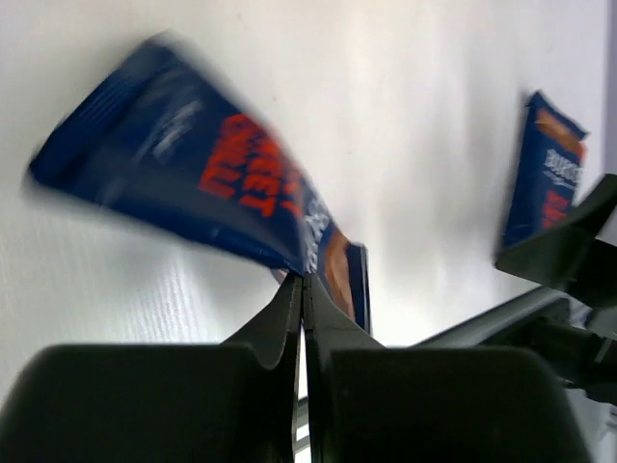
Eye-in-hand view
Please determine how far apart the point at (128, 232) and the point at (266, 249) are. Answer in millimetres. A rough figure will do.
Around 99 mm
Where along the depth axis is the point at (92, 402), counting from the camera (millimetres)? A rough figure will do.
Around 31 mm
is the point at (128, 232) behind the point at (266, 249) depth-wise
Yes
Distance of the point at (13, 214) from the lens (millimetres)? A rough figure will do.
Around 177 mm
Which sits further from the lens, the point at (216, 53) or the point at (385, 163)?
The point at (385, 163)
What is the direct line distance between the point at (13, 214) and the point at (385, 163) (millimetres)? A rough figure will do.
Around 250 mm
